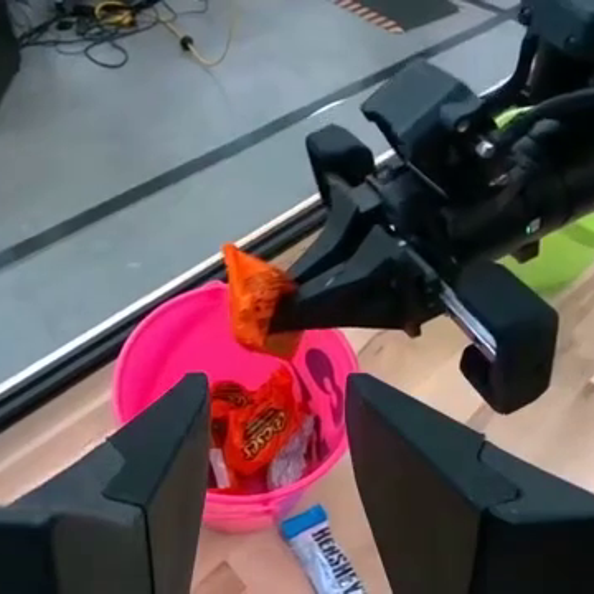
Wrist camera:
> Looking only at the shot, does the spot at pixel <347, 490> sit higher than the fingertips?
No.
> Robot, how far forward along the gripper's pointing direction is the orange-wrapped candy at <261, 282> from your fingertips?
The forward offset of the orange-wrapped candy at <261, 282> from the gripper's fingertips along the gripper's axis is 14.6 centimetres.
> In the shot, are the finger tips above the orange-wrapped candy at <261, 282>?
No.
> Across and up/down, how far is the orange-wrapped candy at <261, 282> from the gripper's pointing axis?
Aligning the claw with the orange-wrapped candy at <261, 282> in gripper coordinates takes 0.4 centimetres to the right and 2.3 centimetres down.
